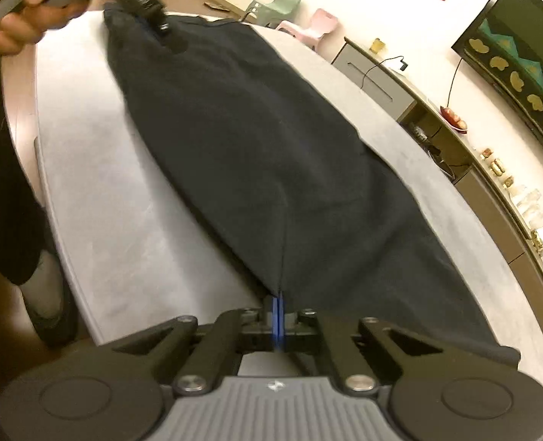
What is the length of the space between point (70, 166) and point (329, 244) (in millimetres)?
218

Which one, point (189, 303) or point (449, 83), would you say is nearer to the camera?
point (189, 303)

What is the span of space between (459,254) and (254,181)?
1.173 feet

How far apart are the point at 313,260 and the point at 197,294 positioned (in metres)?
0.09

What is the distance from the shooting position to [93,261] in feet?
0.48

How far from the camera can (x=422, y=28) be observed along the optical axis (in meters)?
1.42

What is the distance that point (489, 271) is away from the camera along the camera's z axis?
1.374 feet

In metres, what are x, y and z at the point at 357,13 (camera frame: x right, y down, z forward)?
(0.655, -1.621, 1.702)

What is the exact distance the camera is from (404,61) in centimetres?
161.5

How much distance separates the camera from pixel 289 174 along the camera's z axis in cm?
25.8

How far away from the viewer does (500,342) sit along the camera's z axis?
308 millimetres

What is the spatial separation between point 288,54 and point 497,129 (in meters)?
1.60

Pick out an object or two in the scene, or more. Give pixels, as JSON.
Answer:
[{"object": "dark wall hanging", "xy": [521, 75]}]

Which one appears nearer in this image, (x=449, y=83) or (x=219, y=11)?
(x=449, y=83)

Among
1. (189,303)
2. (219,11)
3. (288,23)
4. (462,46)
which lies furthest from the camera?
(219,11)

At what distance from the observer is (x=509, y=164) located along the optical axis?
4.312 ft

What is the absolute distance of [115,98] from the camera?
23.6 cm

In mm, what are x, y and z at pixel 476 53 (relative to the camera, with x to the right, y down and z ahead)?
(1245, -1049, 1166)
